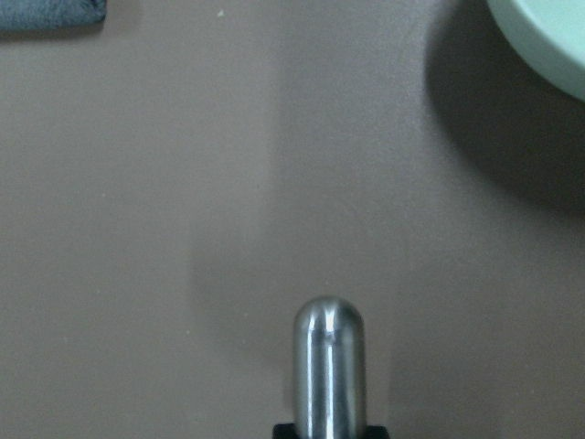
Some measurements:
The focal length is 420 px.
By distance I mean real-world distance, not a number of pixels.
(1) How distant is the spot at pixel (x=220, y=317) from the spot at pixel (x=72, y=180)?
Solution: ~0.100 m
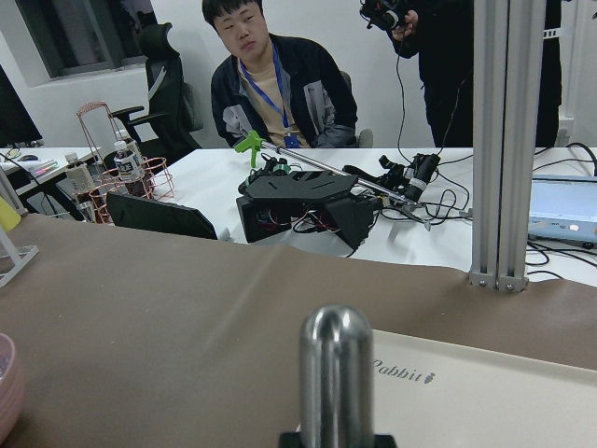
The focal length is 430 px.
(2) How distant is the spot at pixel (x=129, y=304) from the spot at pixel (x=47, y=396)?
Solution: ~0.181 m
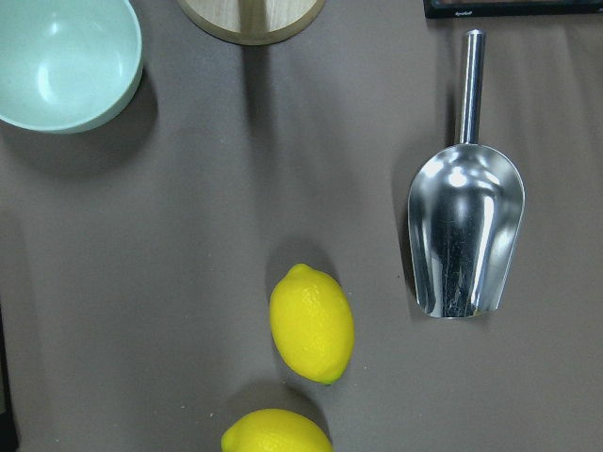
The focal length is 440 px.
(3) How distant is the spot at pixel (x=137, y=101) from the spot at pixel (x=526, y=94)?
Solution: ~0.359 m
